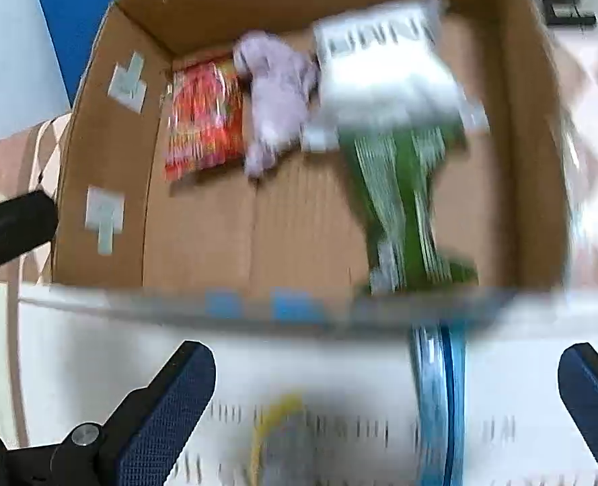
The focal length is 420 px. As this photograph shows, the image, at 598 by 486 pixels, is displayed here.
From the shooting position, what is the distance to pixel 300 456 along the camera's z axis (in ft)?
1.001

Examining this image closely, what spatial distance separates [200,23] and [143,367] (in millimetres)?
326

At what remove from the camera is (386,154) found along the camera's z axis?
0.809ft

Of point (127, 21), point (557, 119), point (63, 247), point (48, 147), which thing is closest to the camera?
point (557, 119)

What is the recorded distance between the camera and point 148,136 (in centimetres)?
38.0

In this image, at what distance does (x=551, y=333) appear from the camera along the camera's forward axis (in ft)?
0.822

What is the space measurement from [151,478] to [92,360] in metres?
0.383

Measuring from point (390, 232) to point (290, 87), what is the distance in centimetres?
14.3

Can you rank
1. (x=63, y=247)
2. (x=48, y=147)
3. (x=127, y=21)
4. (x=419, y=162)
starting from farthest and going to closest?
1. (x=48, y=147)
2. (x=127, y=21)
3. (x=63, y=247)
4. (x=419, y=162)

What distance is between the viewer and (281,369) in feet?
1.052

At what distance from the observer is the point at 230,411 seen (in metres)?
0.332

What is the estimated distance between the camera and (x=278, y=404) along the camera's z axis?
31.8cm

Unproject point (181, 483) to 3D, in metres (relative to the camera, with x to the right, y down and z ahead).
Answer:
(-0.124, 0.228, 0.342)

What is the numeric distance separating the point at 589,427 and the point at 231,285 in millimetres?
291

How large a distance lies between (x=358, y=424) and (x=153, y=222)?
25.3 cm

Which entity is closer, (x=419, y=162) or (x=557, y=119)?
(x=557, y=119)

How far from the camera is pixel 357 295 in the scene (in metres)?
0.298

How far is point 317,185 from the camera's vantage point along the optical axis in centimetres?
32.4

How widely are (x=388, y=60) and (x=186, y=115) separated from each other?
17.4 cm

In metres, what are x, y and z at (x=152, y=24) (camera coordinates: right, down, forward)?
(-0.151, -0.203, 0.342)

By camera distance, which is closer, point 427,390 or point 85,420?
point 427,390

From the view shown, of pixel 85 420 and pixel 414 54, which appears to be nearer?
pixel 414 54

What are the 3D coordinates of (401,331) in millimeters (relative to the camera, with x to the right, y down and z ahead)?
(73, 65, 291)
